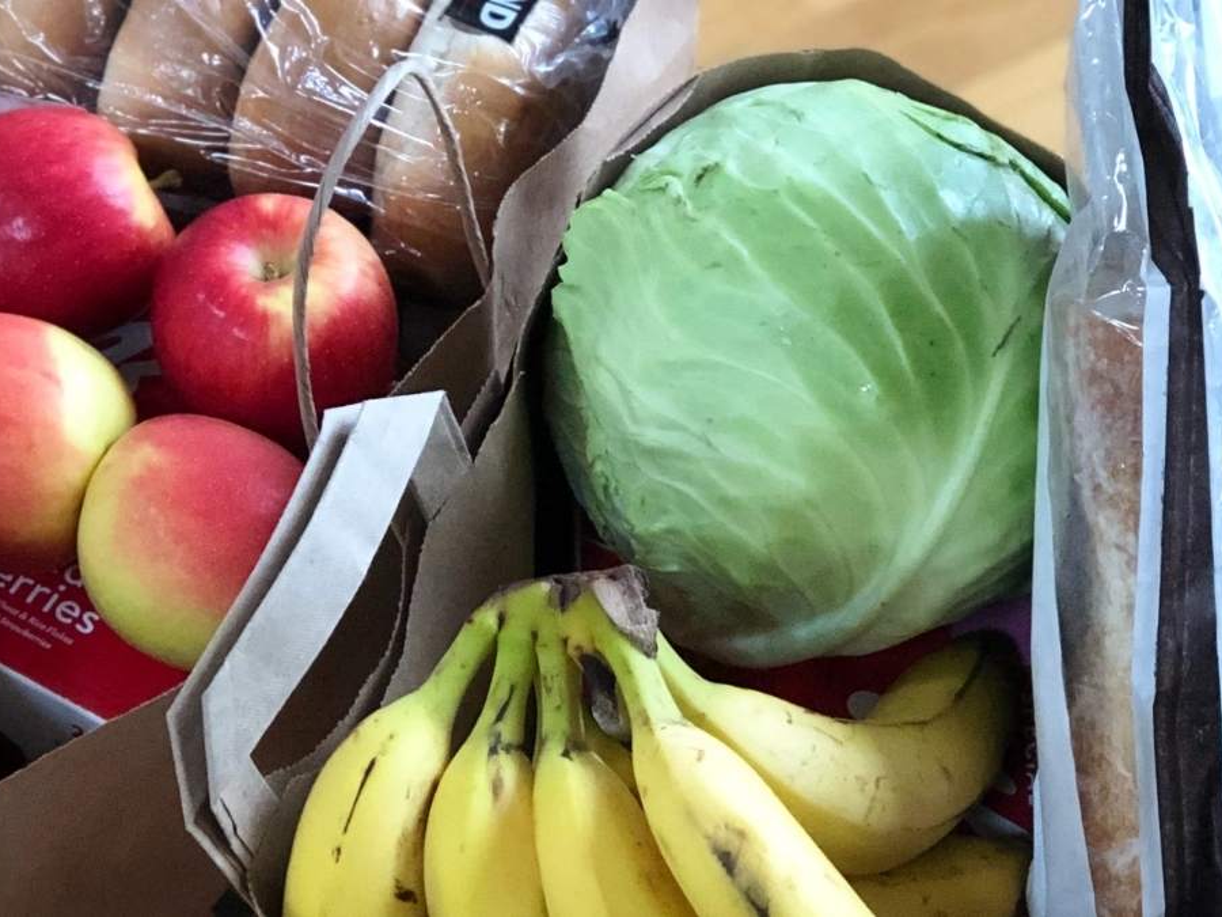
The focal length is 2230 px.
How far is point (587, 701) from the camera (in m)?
0.59
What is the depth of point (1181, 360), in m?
0.56
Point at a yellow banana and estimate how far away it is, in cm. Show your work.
Location: (871, 757)
Edge pixels: (683, 712), (1001, 753)
Size in the image = √((1001 - 683)² + (753 - 712)²) = 321 px
Physical size ≈ 8.8 cm
Depth = focal length · physical size / size in the image = 2230 · 8.8 / 321 = 61.1 cm
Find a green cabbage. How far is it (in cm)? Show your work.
Location: (808, 367)
Edge pixels: (775, 660), (845, 82)
Size in the image = √((845 - 775)² + (660 - 82)²) = 582 px
Physical size ≈ 16.9 cm
Depth = focal length · physical size / size in the image = 2230 · 16.9 / 582 = 64.8 cm
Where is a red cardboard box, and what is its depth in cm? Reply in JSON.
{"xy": [6, 614], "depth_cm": 74.6}
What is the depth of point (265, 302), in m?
0.73
